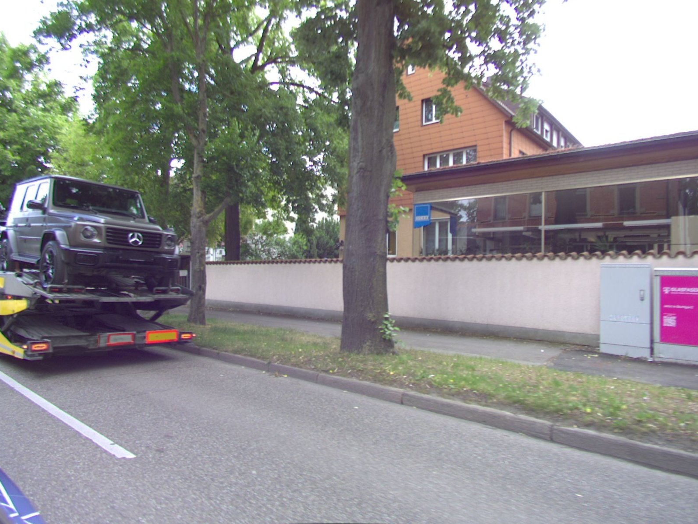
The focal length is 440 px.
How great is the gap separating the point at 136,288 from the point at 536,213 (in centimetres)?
1494

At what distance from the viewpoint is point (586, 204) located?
14671mm

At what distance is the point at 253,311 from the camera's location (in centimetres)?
1514

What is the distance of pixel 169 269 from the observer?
6.83 meters

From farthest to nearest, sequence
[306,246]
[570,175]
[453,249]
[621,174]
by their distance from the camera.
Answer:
[306,246] → [453,249] → [570,175] → [621,174]

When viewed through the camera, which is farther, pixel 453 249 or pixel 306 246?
pixel 306 246

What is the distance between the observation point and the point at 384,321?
273 inches

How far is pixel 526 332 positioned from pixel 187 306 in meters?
6.84

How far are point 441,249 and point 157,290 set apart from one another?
30.2ft

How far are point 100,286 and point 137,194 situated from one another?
6.31 ft

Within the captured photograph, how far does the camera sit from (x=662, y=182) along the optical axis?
11362mm

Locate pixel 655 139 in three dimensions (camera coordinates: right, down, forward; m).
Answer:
(6.39, -2.47, 9.19)

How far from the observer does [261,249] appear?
31256 millimetres

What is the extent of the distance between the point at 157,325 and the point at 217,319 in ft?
18.5

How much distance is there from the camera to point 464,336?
983 centimetres

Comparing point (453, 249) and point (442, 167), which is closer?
point (442, 167)

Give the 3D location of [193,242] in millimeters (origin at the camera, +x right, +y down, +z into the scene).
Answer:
(-2508, -311, 6953)

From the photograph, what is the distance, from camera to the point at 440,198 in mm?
13049

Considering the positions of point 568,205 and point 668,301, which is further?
point 568,205

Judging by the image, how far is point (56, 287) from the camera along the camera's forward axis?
655 centimetres

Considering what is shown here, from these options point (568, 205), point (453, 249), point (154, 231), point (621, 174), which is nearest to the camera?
point (154, 231)

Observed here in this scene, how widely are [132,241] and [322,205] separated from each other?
35.4 ft

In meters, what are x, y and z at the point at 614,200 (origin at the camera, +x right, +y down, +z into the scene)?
(8.33, -1.89, 13.82)
